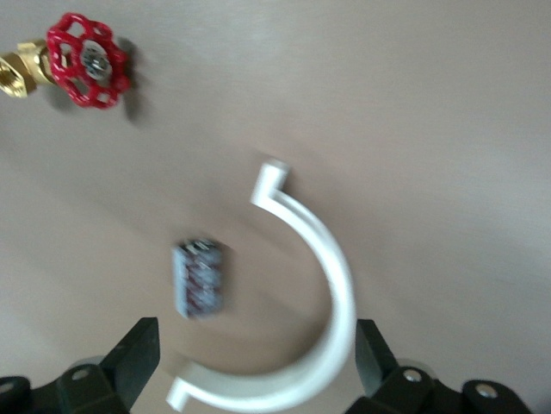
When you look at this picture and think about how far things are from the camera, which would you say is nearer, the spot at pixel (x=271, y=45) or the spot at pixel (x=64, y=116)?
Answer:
The spot at pixel (x=271, y=45)
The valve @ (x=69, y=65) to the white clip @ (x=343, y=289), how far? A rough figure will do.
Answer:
Around 19 cm
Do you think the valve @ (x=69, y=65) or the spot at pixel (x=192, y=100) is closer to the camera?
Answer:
The valve @ (x=69, y=65)
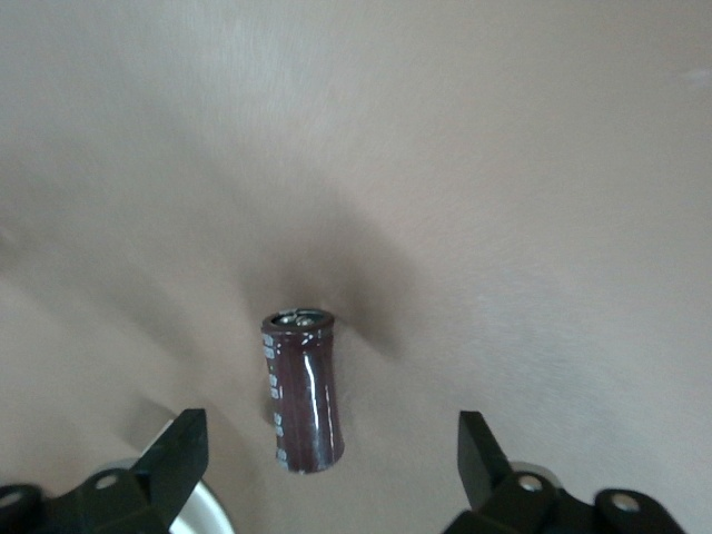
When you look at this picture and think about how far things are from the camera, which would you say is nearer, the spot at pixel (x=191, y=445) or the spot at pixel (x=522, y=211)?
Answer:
The spot at pixel (x=191, y=445)
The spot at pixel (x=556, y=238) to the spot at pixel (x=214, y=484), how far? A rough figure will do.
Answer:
Around 19 cm
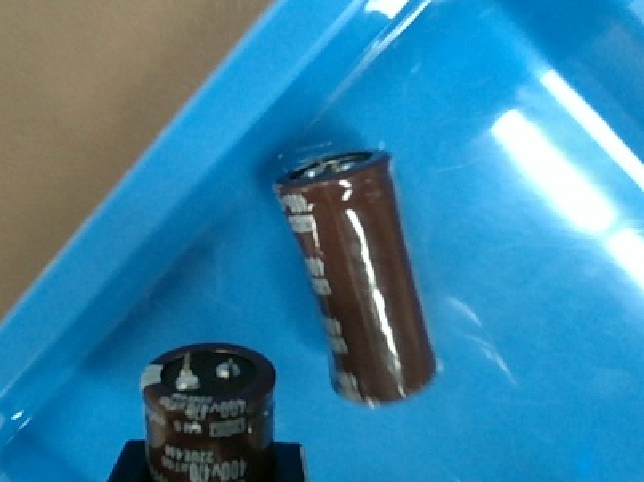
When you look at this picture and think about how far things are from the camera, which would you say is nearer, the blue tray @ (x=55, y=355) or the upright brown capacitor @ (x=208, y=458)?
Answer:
The upright brown capacitor
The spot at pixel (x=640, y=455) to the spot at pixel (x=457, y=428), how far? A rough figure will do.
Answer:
Around 6 cm
